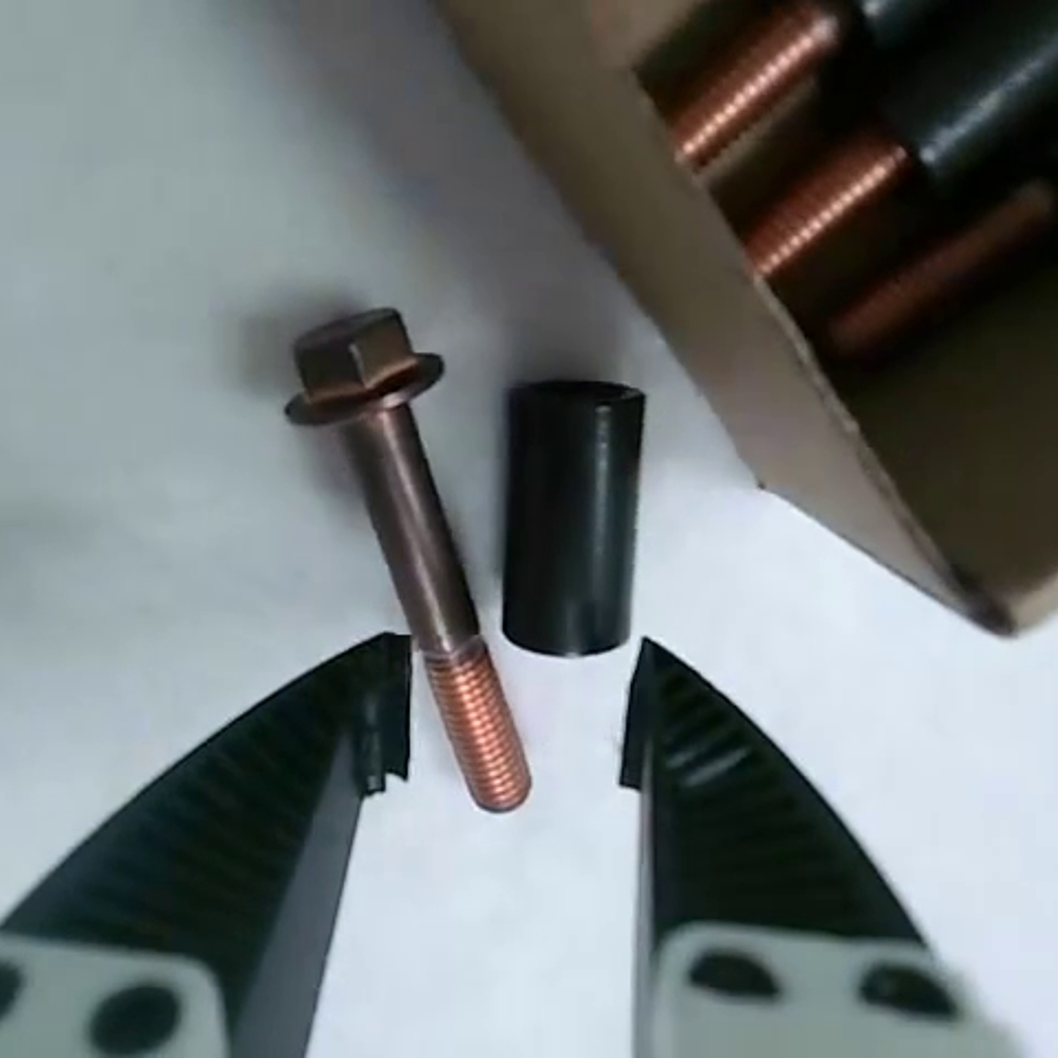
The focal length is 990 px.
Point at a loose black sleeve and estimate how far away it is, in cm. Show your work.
Location: (578, 516)
Edge pixels: (506, 516), (636, 520)
Size in pixels = √((636 - 506)² + (520 - 516)²) = 130 px
Physical size ≈ 1.7 cm
Distance from the camera = focal length · physical size / size in pixels = 990 · 1.7 / 130 = 12.9 cm
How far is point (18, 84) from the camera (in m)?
0.120
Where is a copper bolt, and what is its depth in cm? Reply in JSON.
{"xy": [406, 541], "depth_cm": 12.8}
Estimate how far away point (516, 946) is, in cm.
16.0
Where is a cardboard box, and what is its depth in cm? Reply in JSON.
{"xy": [754, 386], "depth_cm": 10.5}
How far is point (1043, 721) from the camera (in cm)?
15.7
